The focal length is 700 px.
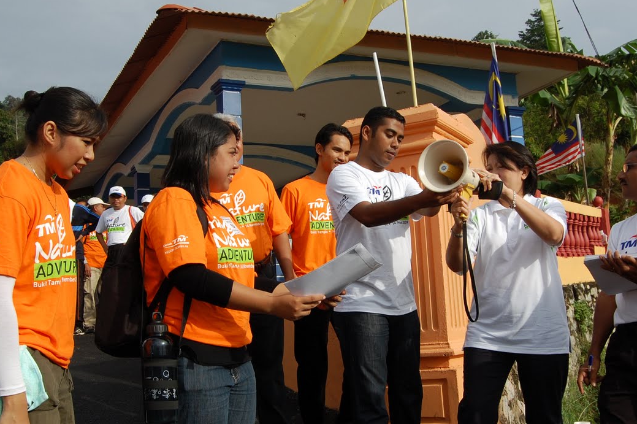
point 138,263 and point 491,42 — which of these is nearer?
point 138,263

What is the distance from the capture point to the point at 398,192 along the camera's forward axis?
4.07 m

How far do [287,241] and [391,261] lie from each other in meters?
1.04

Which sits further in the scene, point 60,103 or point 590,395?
point 590,395

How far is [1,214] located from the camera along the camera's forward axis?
217cm

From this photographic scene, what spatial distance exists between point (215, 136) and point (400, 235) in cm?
155

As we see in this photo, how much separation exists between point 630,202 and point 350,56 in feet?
33.0

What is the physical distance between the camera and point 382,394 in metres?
3.69

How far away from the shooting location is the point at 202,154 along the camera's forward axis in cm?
264

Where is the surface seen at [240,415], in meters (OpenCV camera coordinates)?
(-0.29, 0.76, 2.61)

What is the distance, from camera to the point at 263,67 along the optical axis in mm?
8657

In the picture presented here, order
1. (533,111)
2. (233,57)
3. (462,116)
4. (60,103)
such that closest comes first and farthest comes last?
1. (60,103)
2. (462,116)
3. (233,57)
4. (533,111)

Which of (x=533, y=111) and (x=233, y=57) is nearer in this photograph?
(x=233, y=57)

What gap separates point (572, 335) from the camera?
673 centimetres

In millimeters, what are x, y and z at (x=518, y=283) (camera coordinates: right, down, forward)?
(1017, 364, 3552)

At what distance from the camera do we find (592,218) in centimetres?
841

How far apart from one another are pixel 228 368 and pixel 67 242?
731 millimetres

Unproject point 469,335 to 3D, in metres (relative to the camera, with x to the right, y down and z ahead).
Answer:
(0.78, 0.64, 3.60)

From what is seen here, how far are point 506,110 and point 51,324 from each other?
8.97 meters

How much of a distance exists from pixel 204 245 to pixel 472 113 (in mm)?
9588

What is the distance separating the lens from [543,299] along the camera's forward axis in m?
3.54

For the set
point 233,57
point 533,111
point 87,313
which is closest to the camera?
point 233,57

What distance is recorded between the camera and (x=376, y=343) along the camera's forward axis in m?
3.70
